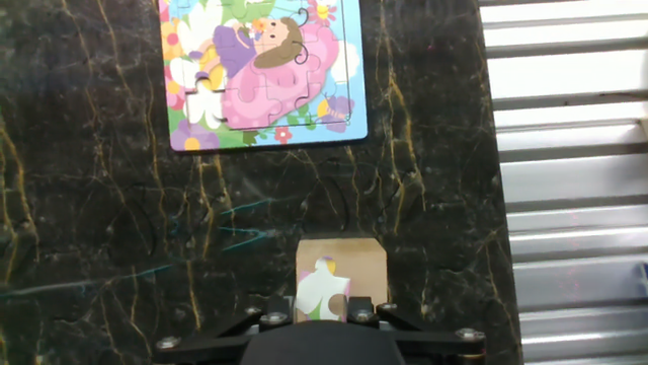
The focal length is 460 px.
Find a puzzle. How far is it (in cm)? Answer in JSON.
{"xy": [264, 75], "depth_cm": 34.6}
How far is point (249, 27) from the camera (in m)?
0.35
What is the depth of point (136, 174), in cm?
34.8
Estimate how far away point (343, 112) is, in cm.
34.6
